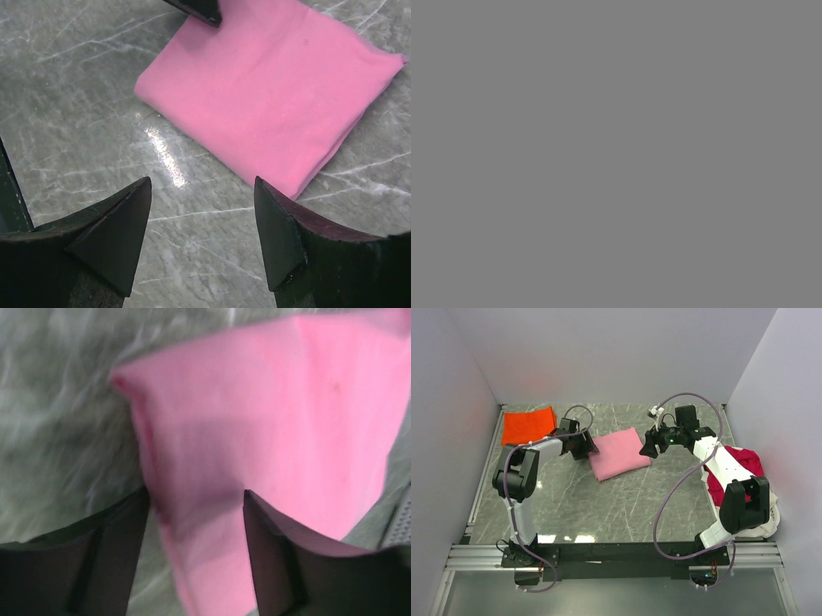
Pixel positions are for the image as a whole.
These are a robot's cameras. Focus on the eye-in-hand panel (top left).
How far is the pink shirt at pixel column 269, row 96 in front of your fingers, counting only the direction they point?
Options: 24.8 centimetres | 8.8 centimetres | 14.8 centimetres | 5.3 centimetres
14.8 centimetres
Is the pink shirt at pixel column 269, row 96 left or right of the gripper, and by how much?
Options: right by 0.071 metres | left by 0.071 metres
right by 0.071 metres
